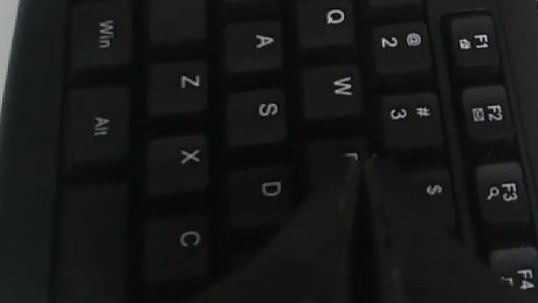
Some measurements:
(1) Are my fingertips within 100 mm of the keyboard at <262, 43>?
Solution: yep
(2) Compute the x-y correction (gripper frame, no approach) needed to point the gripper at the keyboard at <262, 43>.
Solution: 24 mm to the left, then 28 mm up
